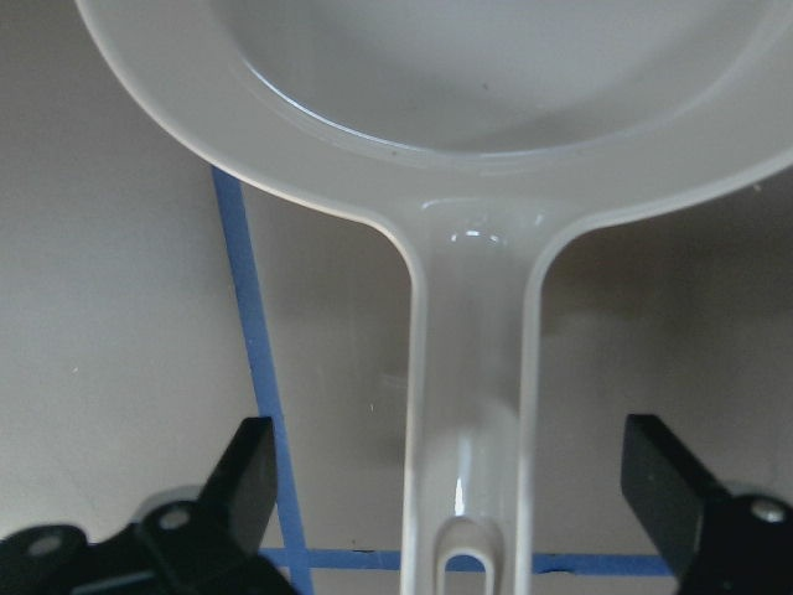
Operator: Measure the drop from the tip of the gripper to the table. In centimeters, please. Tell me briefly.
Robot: To bring its tips level with the table, the hand must descend 5.8cm.
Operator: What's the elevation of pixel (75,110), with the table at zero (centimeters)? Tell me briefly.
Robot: Relative to the table, the height of pixel (75,110) is 0.0cm.
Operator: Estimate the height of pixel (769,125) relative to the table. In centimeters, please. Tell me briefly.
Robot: Relative to the table, the height of pixel (769,125) is 2.7cm.
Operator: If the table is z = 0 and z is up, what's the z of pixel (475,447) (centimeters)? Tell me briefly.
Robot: Measured up from the table, pixel (475,447) is at 5.0cm.
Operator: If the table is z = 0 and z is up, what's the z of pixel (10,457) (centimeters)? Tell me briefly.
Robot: Pixel (10,457) is 0.0cm above the table.
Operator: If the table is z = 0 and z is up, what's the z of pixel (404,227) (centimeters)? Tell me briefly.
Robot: Relative to the table, the height of pixel (404,227) is 4.2cm.
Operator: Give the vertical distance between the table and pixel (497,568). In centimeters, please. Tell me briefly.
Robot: Relative to the table, the height of pixel (497,568) is 6.1cm.
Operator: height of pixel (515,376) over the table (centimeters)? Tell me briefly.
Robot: Relative to the table, the height of pixel (515,376) is 4.4cm.
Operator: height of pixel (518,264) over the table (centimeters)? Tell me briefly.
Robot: Relative to the table, the height of pixel (518,264) is 3.9cm.
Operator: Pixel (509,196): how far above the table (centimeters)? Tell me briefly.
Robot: Measured up from the table, pixel (509,196) is at 3.0cm.
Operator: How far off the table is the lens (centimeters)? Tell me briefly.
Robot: The camera is 19.9cm above the table.
